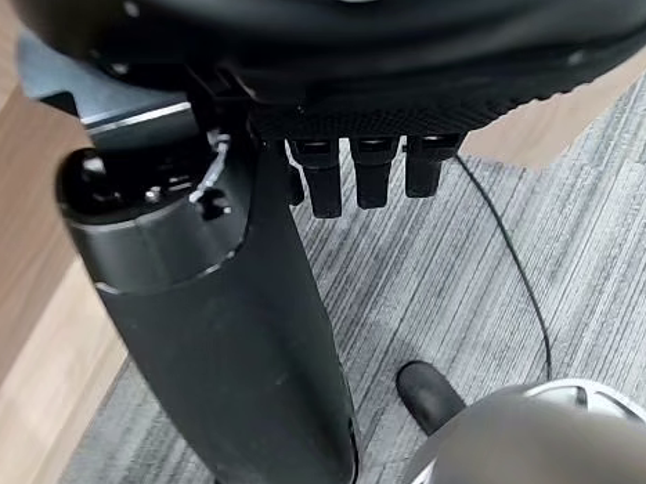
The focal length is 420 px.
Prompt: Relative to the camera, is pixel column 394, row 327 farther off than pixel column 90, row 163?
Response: yes

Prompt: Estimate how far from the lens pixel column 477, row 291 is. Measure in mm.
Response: 562

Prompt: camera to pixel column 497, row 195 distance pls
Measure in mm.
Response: 571

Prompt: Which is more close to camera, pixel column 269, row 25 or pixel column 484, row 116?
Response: pixel column 269, row 25

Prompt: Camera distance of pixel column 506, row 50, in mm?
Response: 46

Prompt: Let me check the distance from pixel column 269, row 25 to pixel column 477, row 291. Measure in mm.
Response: 570

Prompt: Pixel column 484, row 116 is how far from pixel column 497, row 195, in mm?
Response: 552

